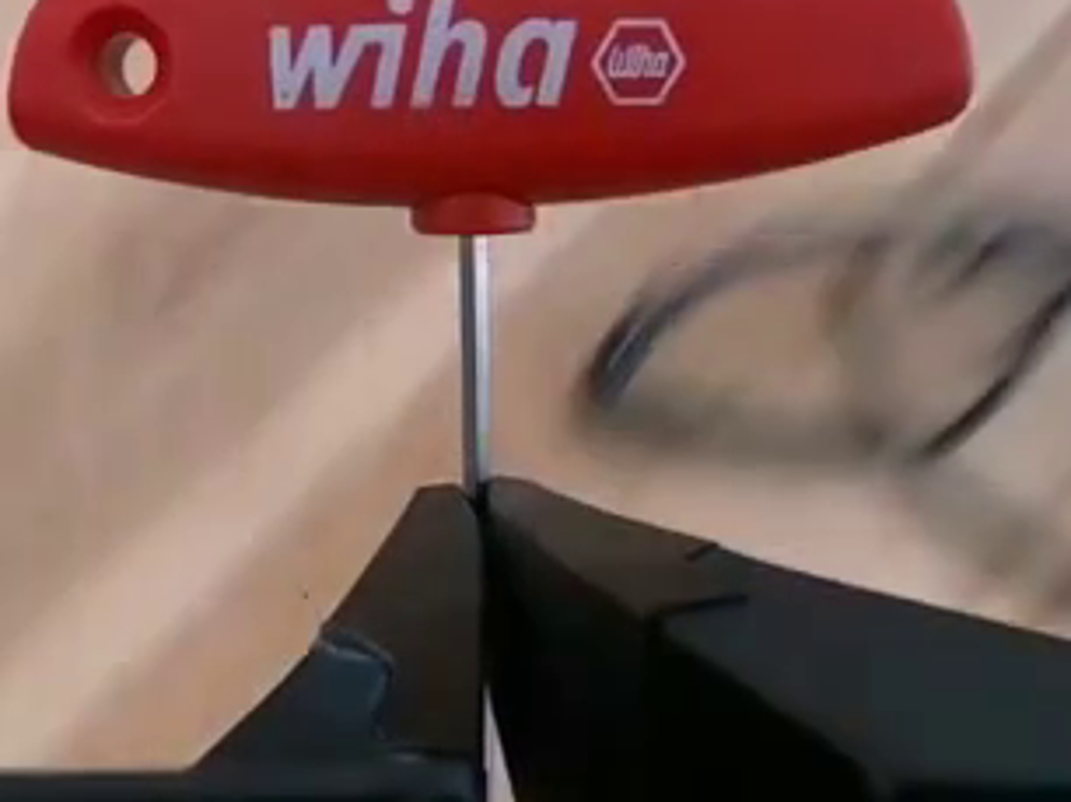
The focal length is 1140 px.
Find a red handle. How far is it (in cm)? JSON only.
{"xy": [460, 57], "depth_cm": 9.0}
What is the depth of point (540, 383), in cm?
22.1
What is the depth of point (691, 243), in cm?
23.0
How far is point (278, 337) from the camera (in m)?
0.22
